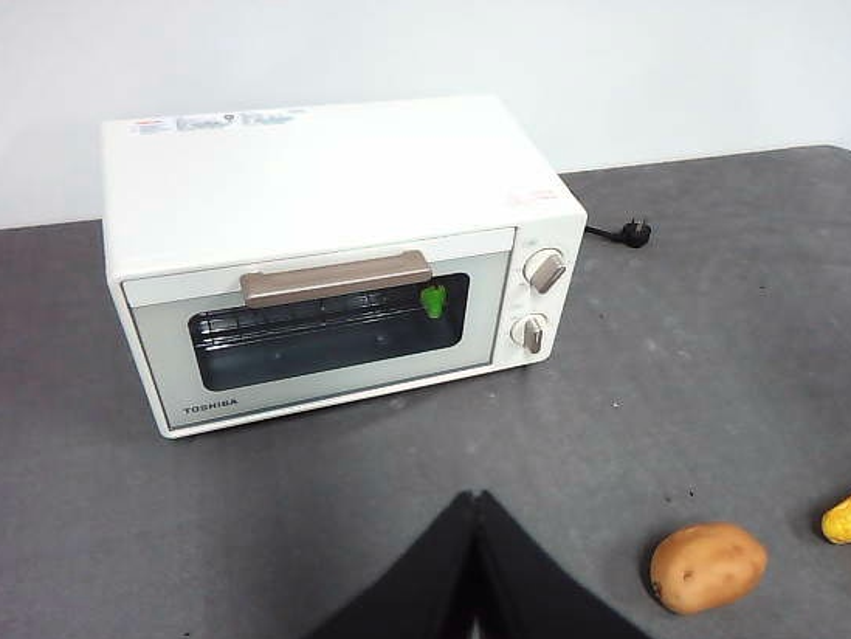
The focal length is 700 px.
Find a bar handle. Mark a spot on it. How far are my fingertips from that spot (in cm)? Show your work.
Where the fingertips would meet: pixel (479, 542), depth ≈ 12.3 cm
Bar handle: pixel (278, 287), depth ≈ 48.9 cm
Forward = object depth − fingertip depth = 48.9 − 12.3 = 36.6 cm
Right of the fingertips ≈ -13.7 cm
Down from the fingertips ≈ -8.9 cm
Total distance = √(forward² + right² + down²) = √(36.6² + (-13.7)² + (-8.9)²) = 40.1 cm
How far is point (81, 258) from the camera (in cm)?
77.2
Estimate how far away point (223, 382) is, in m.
0.57
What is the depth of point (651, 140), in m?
1.02
